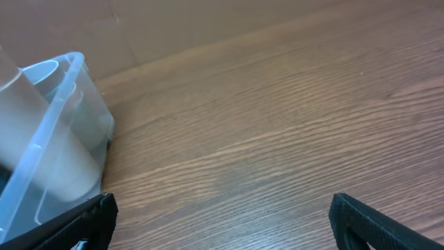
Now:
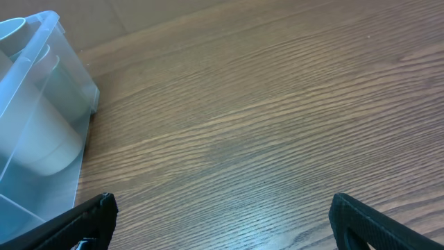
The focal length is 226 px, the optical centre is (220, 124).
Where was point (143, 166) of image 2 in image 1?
[156, 193]
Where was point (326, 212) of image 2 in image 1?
[324, 240]
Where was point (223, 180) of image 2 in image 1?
[230, 208]
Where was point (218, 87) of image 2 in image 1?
[224, 119]
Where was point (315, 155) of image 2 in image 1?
[314, 186]
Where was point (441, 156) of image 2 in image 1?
[428, 189]
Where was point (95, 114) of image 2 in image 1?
[111, 142]
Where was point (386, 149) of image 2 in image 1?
[378, 181]
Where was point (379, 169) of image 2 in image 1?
[372, 200]
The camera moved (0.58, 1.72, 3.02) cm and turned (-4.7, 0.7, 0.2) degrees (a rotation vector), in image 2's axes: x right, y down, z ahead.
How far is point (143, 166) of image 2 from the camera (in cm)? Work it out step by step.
Match in image 1: (156, 193)
Lens distortion: small
Corrected for the turn = (156, 193) rotated by (4.7, -0.7, -0.2) degrees = (155, 174)
Parallax in x = 155 - 143 = 12 px
Pixels from centre = 155 - 220 = -65 px
Depth = (focal length * move right - pixels from centre * move ahead) / parallax = (226 * 0.58 - (-65) * 3.02) / 12 = (131.08 - (-196.3)) / 12 = 327.38 / 12 = 27.3 cm
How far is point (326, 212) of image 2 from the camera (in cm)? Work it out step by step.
Match in image 1: (324, 240)
Lens distortion: small
Corrected for the turn = (324, 240) rotated by (4.7, -0.7, -0.2) degrees = (317, 217)
Parallax in x = 317 - 326 = -9 px, too small to triangulate
Depth ~ 20.0 cm
